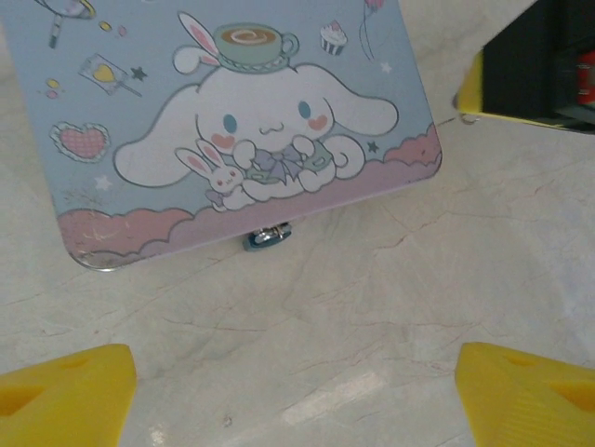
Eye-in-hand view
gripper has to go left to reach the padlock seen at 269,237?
yes
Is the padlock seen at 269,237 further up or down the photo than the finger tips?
In the photo, the padlock seen at 269,237 appears further up.
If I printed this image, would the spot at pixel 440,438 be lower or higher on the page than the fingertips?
In the image, the spot at pixel 440,438 appears lower than the fingertips.
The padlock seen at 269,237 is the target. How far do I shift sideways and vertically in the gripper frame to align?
To center the padlock seen at 269,237 on the tool axis, the gripper moves 1 inch left and 1 inch down.
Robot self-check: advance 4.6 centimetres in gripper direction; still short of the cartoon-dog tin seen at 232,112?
yes
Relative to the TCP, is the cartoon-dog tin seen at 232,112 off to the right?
no
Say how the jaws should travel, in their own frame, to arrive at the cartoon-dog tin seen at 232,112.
Move 1 inch left, 2 inches up and 4 inches forward.
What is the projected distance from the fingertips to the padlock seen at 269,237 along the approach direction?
About 5 inches along the axis.
